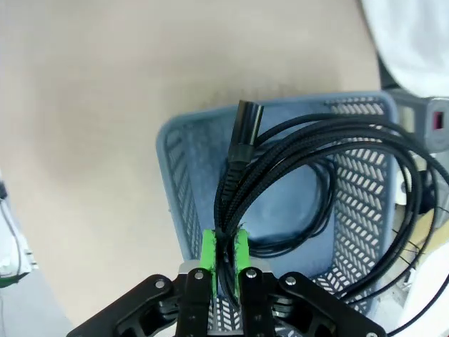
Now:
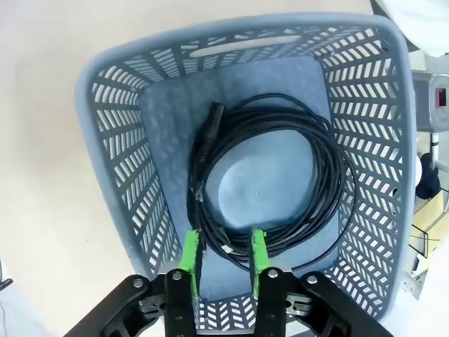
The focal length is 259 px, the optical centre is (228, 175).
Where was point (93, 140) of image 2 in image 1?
[167, 175]
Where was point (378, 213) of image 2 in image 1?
[365, 232]
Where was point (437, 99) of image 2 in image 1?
[434, 122]
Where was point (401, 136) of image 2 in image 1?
[385, 176]
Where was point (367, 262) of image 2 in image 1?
[355, 269]
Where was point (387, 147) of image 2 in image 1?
[375, 183]
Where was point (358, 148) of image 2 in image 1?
[353, 180]
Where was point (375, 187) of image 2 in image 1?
[363, 211]
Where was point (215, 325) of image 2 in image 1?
[229, 317]
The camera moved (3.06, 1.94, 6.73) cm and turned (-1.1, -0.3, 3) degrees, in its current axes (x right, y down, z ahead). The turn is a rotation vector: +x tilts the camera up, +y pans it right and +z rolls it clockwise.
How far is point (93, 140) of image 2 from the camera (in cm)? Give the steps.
Same point in image 1: (167, 175)
Lens distortion: too large to triangulate
Estimated depth ≈ 13.2 cm
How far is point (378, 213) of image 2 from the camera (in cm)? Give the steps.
Same point in image 1: (365, 232)
Lens distortion: too large to triangulate
Estimated depth ≈ 22.3 cm
